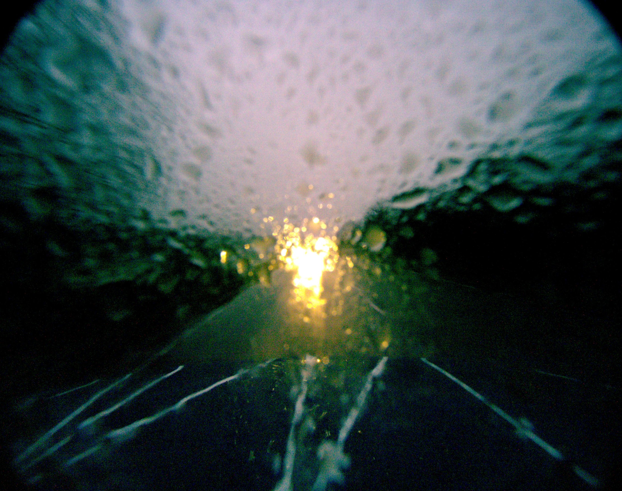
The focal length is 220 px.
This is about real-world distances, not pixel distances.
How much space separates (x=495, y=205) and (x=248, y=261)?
203 ft

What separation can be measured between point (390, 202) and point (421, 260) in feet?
72.3

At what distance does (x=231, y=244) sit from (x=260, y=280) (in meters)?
11.8

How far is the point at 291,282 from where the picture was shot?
398 inches

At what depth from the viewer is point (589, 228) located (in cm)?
790

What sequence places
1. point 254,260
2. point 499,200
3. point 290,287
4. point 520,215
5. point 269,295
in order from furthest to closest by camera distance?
1. point 254,260
2. point 499,200
3. point 520,215
4. point 290,287
5. point 269,295

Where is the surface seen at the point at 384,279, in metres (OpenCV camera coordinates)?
(3.38, 1.48, 10.18)

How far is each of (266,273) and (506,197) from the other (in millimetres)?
14966

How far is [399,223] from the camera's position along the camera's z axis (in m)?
26.5

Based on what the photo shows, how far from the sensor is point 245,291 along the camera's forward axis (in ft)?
28.3

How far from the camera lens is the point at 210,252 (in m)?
20.3

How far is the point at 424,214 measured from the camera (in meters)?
22.2

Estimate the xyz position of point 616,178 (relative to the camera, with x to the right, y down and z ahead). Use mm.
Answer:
(11888, -2716, 8536)

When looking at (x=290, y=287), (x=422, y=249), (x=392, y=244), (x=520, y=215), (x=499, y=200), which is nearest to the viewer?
(x=290, y=287)

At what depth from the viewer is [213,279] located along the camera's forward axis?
15704 mm

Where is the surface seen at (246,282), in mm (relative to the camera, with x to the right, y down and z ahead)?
(-3124, 1648, 10326)

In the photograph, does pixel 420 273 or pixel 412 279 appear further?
pixel 420 273

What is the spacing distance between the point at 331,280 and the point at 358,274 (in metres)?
2.78

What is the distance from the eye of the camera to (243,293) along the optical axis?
832 centimetres

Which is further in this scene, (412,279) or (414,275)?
(414,275)

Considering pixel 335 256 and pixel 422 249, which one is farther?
pixel 335 256

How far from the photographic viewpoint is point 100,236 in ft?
37.5

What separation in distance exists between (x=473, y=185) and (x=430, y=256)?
5.94 metres
